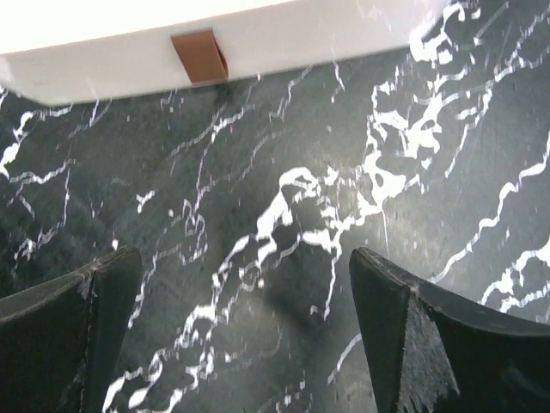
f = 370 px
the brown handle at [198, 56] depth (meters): 0.185
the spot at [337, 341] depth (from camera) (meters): 0.225
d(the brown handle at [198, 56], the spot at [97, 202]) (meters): 0.120
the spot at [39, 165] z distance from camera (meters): 0.244
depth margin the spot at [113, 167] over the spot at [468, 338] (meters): 0.172
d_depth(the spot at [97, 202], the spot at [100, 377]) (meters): 0.130
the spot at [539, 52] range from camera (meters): 0.219
